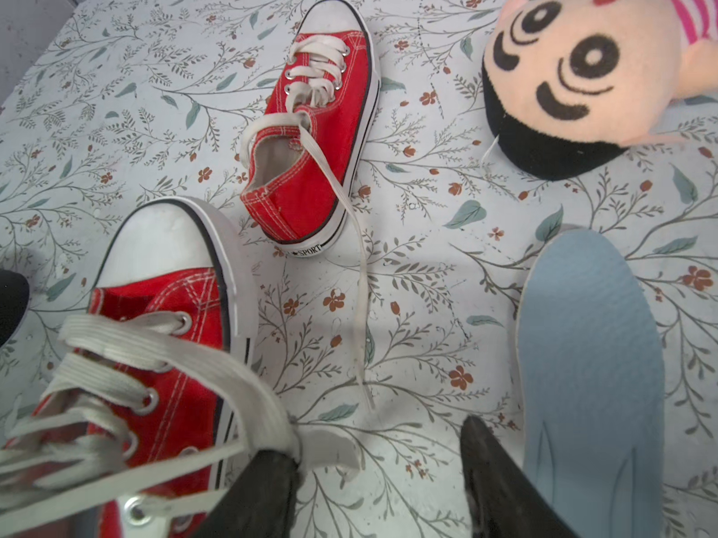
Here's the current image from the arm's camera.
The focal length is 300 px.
Next, the distance between pixel 433,62 and pixel 127,184. (Unit: inches) Round it. Spell it out.
Fourteen inches.

What's the camera depth reading for pixel 287,463 in inches? Round it. Spell it out.
Three inches.

Can you tell me whether pixel 391,131 or pixel 127,184 is closer to the camera?
Pixel 391,131.

closer to camera: pixel 368,455 or pixel 28,303?
Pixel 368,455.

What's the range from the camera to pixel 433,62 in inches? Round it. Spell it out.
Twelve inches.

depth of pixel 593,156
(Unit: inches) Round it. Spell it out.
Seven inches.

